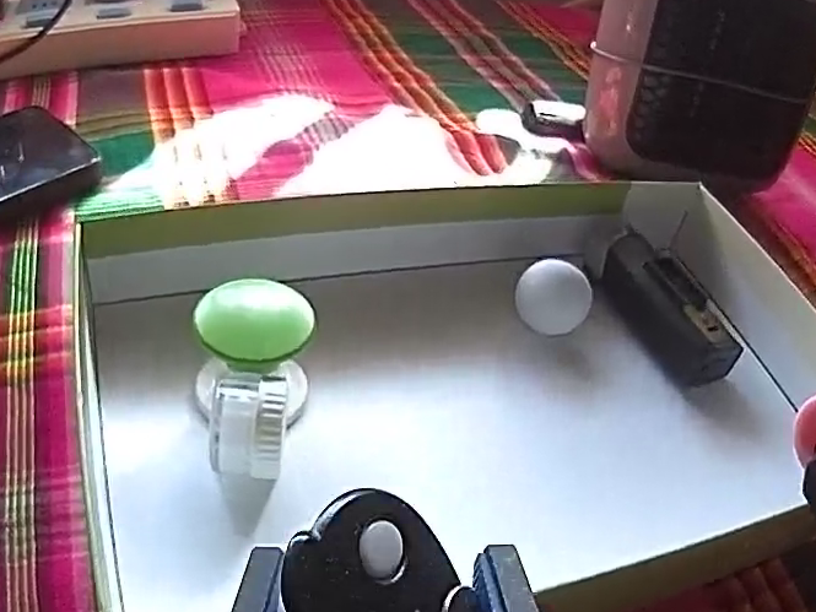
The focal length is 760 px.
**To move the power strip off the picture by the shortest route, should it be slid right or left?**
Left.

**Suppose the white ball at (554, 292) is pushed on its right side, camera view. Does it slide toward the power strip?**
Yes.

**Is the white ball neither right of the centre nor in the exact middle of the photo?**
No.

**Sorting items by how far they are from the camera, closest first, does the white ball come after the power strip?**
No.

